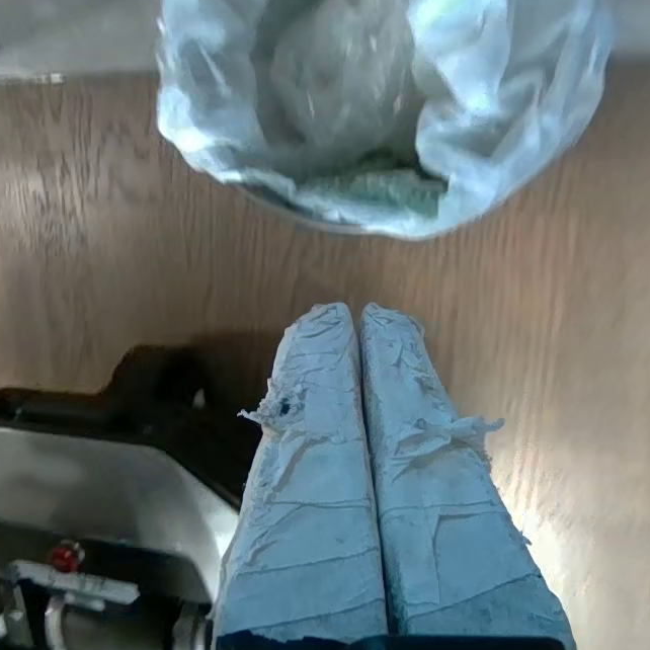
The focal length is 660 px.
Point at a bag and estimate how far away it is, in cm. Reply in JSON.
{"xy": [458, 119], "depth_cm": 29.6}
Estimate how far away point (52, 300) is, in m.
0.792
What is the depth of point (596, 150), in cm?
54.1
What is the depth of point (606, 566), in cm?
66.5
